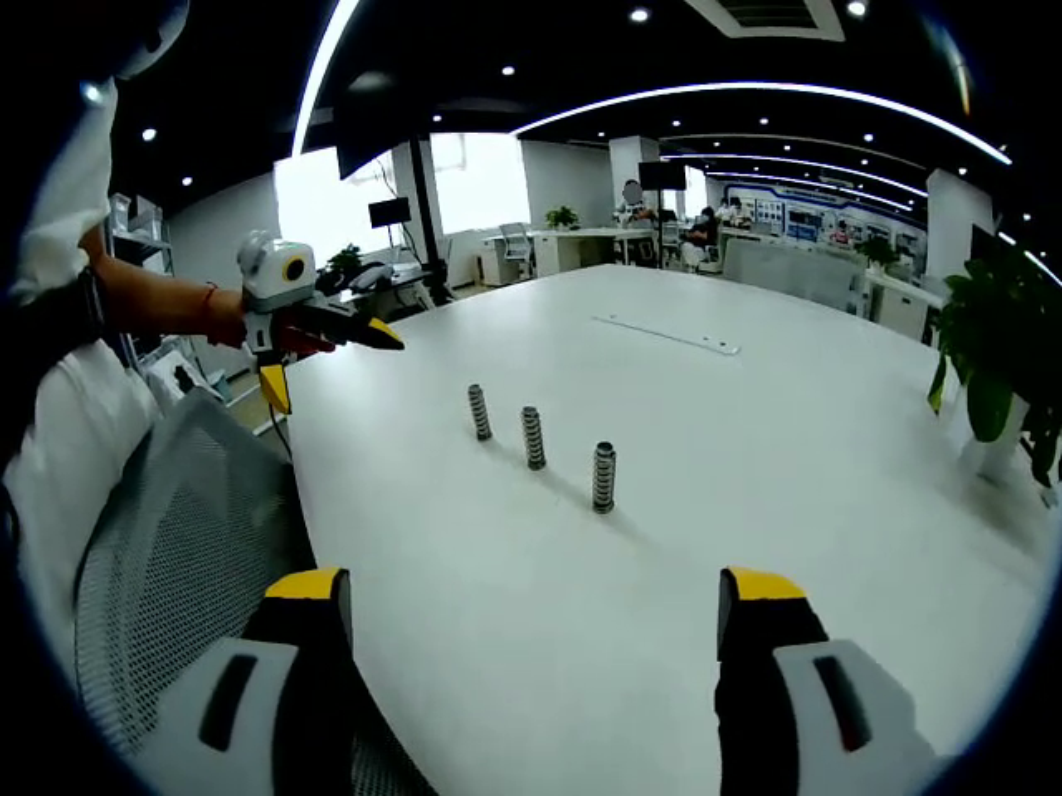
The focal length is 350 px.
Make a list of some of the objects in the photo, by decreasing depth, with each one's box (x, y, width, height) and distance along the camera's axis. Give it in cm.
1. white cabinet: [480, 239, 39, 48], 464.6 cm
2. office chair: [499, 224, 37, 55], 426.8 cm
3. green potted plant: [546, 206, 33, 23], 406.5 cm
4. office chair: [660, 222, 22, 47], 396.6 cm
5. office chair: [694, 245, 28, 30], 391.8 cm
6. white cabinet: [533, 234, 49, 43], 375.7 cm
7. black monitor: [368, 197, 44, 32], 363.1 cm
8. black monitor: [639, 161, 48, 30], 294.0 cm
9. green potted plant: [317, 245, 46, 50], 257.4 cm
10. metal spring: [468, 385, 25, 56], 32.6 cm
11. metal spring: [521, 406, 25, 65], 28.1 cm
12. metal spring: [592, 441, 24, 73], 22.8 cm

